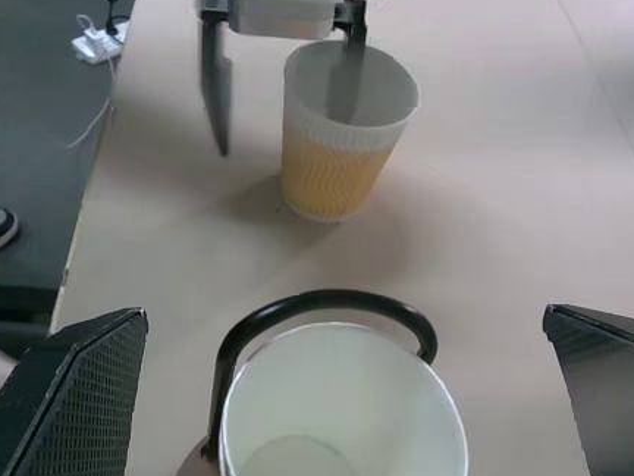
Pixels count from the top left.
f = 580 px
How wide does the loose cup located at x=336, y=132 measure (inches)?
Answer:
approx. 2.5 in
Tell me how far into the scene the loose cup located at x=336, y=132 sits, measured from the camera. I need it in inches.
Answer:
approx. 11.2 in
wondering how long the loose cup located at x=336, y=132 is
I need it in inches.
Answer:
approx. 3.7 in
